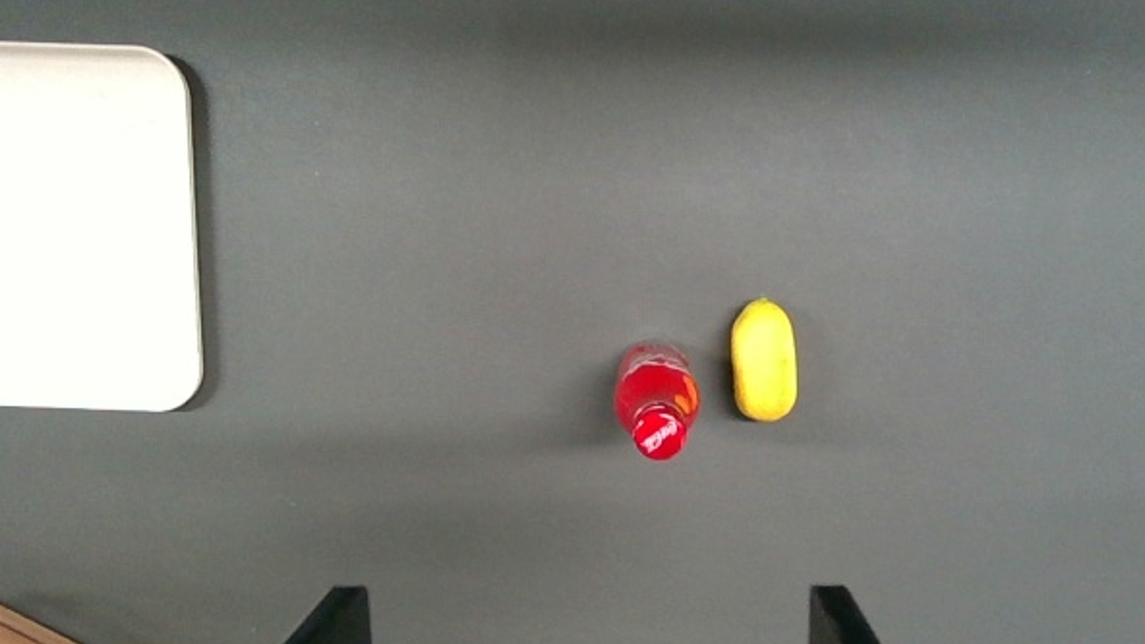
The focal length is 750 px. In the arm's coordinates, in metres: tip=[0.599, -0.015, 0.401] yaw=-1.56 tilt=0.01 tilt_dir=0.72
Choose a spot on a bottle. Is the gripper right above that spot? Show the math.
Bottle: pixel (654, 391)
Going straight down, the gripper lands at: (621, 349)
Offset right in the picture ≈ 0.022 m
Offset up in the picture ≈ -0.005 m
Picture right, in the arm's axes = (cos(yaw), sin(yaw)) = (cos(-1.56), sin(-1.56)) = (0.011, -1.000)
Picture up, in the arm's axes = (-sin(yaw), cos(yaw)) = (1.000, 0.011)
Move = offset right · picture right + offset up · picture up = 0.022 · (0.011, -1.000) + (-0.005) · (1.000, 0.011) = (-0.005, -0.022) m
Target = tip + move = (0.599, -0.015) + (-0.005, -0.022) = (0.594, -0.037) m
Length of the move = √((-0.005)² + (-0.022)²) = 0.023 m
Lined up (within 0.02 m)? 0.023 ≥ 0.02, so no
